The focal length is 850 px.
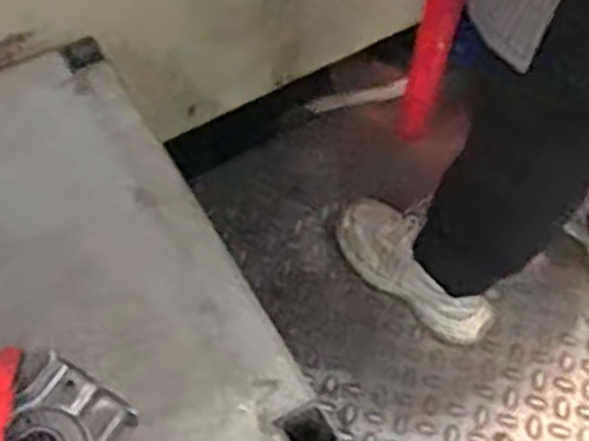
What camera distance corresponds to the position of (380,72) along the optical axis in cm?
136.1

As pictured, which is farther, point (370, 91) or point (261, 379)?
point (370, 91)

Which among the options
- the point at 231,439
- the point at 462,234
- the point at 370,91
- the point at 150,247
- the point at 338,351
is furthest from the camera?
the point at 370,91

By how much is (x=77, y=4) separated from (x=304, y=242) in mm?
509

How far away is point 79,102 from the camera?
870mm

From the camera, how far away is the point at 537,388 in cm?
120.2

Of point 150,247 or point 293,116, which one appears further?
point 293,116

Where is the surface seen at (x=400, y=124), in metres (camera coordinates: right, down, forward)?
(0.156, -0.143, 1.293)

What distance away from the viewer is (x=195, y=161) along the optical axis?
1368 millimetres

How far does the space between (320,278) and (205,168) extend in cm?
27.3

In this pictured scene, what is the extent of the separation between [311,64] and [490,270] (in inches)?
17.81

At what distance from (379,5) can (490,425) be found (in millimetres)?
629

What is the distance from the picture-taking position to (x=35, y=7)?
0.927 m

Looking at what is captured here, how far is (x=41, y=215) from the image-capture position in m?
0.802

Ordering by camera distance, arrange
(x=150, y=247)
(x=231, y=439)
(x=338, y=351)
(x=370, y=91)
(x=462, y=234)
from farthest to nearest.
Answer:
1. (x=370, y=91)
2. (x=338, y=351)
3. (x=462, y=234)
4. (x=150, y=247)
5. (x=231, y=439)

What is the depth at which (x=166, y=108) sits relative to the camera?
120.0 cm

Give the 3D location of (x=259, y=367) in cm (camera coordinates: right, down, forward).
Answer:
(-3.0, 12.5, 72.7)

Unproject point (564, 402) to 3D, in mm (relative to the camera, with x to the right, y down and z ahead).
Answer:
(364, 247, 1200)

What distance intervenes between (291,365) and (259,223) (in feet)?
2.117

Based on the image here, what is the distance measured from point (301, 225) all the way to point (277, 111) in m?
0.192

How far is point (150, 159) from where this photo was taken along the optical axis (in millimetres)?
834

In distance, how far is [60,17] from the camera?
96.2cm

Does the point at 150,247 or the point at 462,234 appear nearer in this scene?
the point at 150,247
